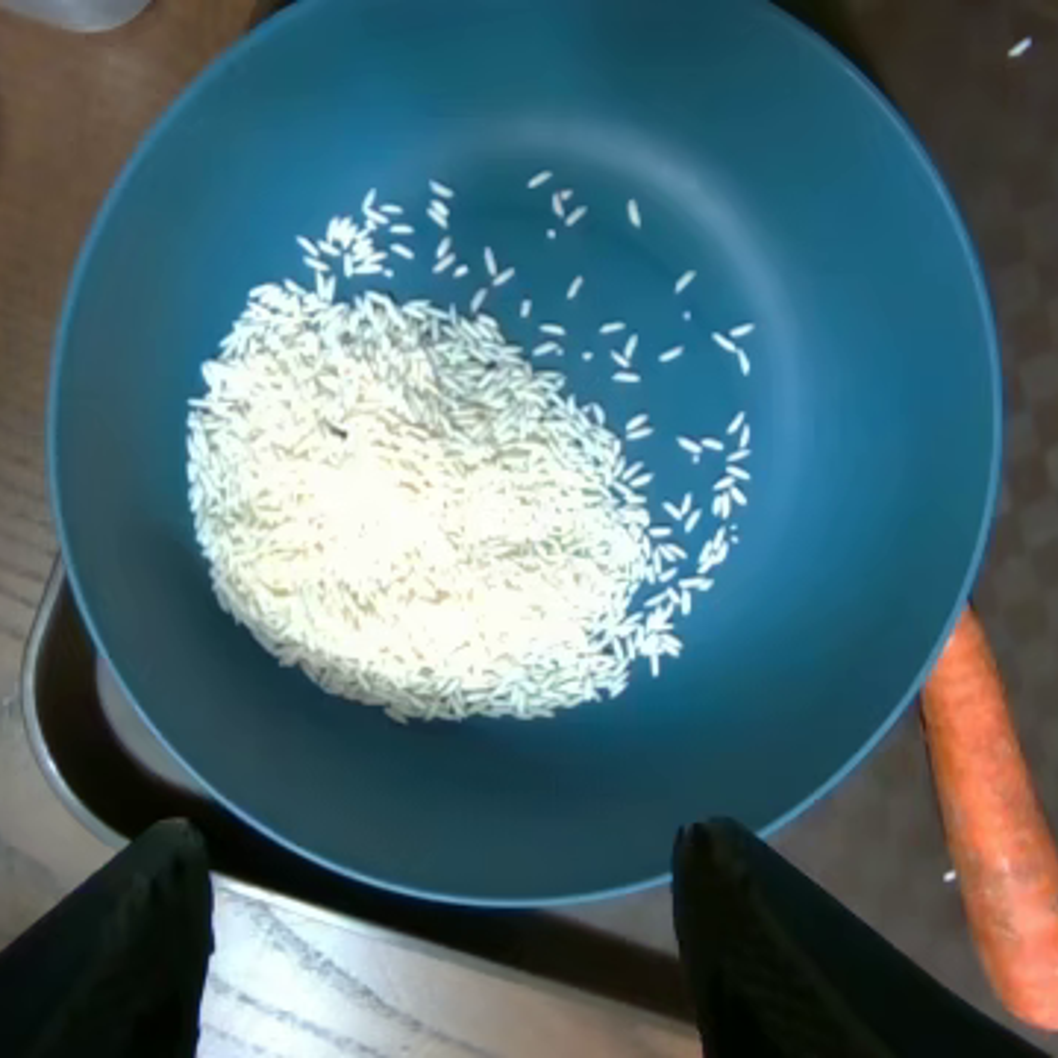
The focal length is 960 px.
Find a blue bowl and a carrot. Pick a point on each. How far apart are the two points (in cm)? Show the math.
Blue bowl: at (689, 107), depth ≈ 21.4 cm
Carrot: at (1015, 886), depth ≈ 25.1 cm
Difference across the image ≈ 21.3 cm
Depth difference = 25.1 - 21.4 = 3.7 cm
Distance = √(difference across the image² + depth difference²) = √(21.3² + 3.7²) = 21.6 cm
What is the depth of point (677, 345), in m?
0.241
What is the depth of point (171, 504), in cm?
22.5
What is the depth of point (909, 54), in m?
0.238
